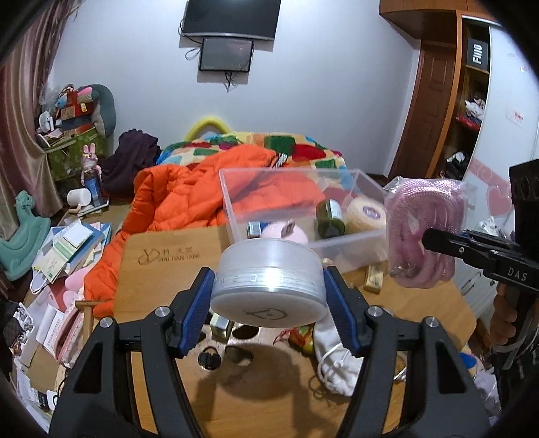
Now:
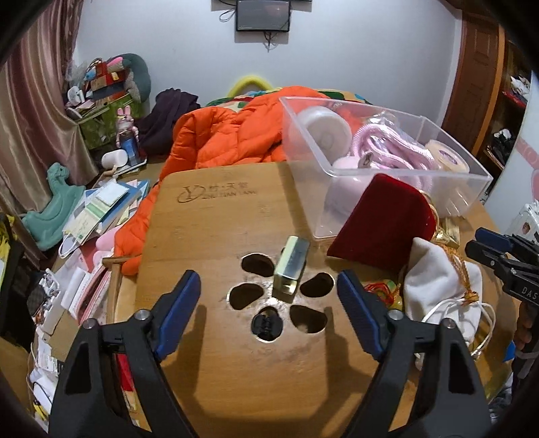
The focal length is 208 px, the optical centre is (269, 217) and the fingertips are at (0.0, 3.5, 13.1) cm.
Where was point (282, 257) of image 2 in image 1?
[214, 313]
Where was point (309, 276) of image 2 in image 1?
[237, 326]
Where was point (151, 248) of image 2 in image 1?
[120, 302]
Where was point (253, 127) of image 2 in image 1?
[202, 191]
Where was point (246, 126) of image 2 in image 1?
[196, 190]
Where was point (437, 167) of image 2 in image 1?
[355, 228]
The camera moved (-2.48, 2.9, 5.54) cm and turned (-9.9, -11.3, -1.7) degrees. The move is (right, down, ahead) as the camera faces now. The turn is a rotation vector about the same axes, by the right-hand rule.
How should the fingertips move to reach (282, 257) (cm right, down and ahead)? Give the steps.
In image 1: (214, 313)
Lens distortion: too large to triangulate
Estimated depth ≈ 13.7 cm
Right of the camera = (x − centre x) × depth / focal length = (282 − 269) × 13.7 / 208 = 0.9 cm
Down from the camera = (y − centre y) × depth / focal length = (257 − 217) × 13.7 / 208 = 2.6 cm
From the fingertips = (right, down, depth) − fingertips = (0.9, 2.6, 13.7) − (0.0, 3.5, 13.1) = (0.9, -0.9, 0.6) cm
Is that point where the fingertips would close? maybe
